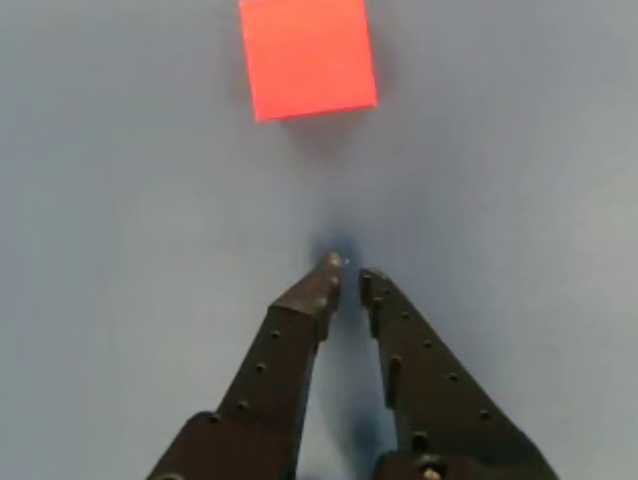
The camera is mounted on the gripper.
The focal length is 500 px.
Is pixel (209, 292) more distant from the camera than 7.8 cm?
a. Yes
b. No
a

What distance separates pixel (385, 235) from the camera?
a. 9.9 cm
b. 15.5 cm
b

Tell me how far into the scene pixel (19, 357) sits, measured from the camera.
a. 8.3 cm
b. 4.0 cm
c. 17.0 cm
c

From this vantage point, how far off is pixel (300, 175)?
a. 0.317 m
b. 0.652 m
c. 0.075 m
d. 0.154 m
d

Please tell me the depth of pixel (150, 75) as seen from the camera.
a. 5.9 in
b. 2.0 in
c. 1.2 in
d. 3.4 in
a

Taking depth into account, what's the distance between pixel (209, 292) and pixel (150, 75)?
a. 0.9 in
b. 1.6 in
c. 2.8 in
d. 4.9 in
c

